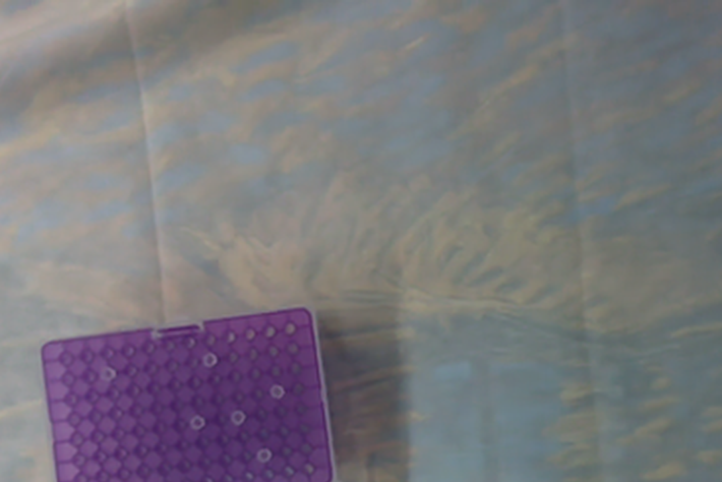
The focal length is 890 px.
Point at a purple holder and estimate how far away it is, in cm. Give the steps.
Position in the image: (185, 404)
Opposite edges: (53, 433), (322, 397)
Apparent size = √((322 - 53)² + (433 - 397)²) = 271 px
Physical size ≈ 11.8 cm
Distance from the camera = focal length × physical size / apparent size = 890 × 11.8 / 271 = 38.8 cm
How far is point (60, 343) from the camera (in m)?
0.389
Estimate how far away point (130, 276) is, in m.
0.434
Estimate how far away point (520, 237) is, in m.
0.435
